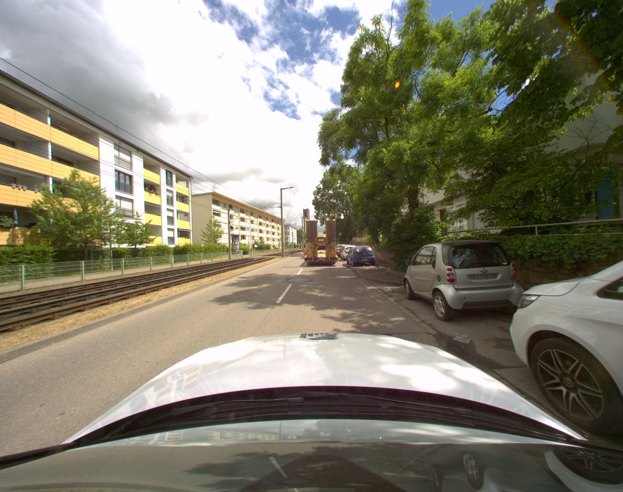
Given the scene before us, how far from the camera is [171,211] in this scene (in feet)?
111

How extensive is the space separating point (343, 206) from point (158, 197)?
88.5 feet

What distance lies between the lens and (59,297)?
8795 millimetres

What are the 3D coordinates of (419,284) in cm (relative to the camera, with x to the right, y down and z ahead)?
(251, 95, 568)

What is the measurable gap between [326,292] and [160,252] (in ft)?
84.6

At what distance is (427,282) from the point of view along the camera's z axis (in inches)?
206

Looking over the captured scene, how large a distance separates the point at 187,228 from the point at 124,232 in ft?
52.2

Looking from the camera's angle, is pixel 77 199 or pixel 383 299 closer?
pixel 383 299

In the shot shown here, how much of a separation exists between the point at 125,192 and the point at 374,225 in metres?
28.9

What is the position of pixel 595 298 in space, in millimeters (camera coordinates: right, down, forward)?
(2147, 409, 1786)

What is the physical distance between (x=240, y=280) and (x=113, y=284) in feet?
25.5

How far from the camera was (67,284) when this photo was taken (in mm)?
11813

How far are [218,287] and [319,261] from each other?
942 cm

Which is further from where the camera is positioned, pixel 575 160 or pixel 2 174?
pixel 2 174

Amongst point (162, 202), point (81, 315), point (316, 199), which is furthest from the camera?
point (316, 199)

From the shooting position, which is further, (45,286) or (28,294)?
(45,286)

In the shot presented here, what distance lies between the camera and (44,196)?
16.2 metres

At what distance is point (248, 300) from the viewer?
6679 millimetres

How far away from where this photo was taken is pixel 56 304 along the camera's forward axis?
7365mm

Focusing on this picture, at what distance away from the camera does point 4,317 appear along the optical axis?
606 centimetres

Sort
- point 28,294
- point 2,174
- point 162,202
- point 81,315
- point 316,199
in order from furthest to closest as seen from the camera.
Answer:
1. point 316,199
2. point 162,202
3. point 2,174
4. point 28,294
5. point 81,315

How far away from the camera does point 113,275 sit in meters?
15.6

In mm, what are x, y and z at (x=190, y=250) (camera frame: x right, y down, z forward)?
(-17375, 863, 32237)
